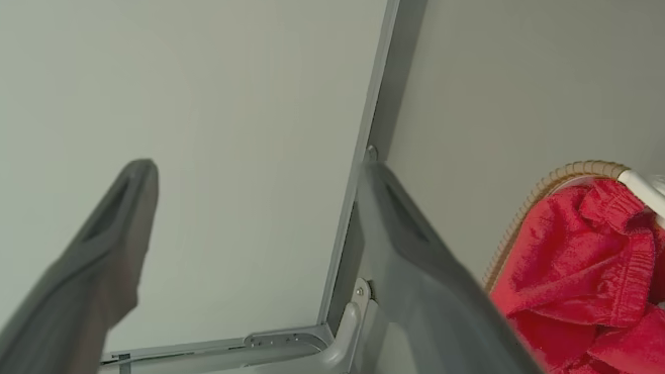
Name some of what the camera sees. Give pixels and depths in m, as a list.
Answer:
- clothing (643, 340): 0.374 m

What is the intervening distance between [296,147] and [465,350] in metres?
0.769

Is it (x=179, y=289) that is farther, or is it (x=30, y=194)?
(x=179, y=289)

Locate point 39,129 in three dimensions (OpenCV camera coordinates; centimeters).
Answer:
(-42.2, -7.9, 65.7)

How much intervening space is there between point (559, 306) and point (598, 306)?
0.083 ft

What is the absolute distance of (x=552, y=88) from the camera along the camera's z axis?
0.600 m

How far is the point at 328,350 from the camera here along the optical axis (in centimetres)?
96.3

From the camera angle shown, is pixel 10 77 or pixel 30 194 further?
pixel 30 194

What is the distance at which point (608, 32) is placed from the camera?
53.0cm

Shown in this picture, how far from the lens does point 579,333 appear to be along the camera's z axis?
402 millimetres

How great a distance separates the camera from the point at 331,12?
726 millimetres

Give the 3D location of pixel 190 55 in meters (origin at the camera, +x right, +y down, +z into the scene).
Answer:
(-0.203, -0.189, 0.683)

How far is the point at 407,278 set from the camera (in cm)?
8.6

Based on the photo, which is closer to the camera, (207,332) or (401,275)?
(401,275)

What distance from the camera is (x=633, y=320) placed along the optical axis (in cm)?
37.8

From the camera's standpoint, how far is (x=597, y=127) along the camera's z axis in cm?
55.3

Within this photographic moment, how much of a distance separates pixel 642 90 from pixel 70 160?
2.323ft

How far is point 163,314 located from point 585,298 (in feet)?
2.479
